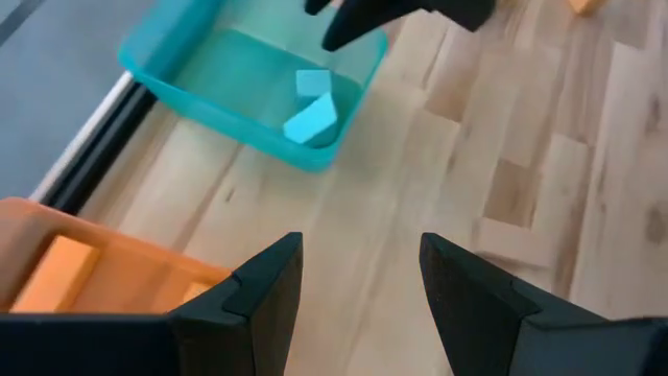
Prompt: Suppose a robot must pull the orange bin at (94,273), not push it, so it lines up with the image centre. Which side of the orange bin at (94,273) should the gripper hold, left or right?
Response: Right

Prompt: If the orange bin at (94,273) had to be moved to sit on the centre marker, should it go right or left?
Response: Right

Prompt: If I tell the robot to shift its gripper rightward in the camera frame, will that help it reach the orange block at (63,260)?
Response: No

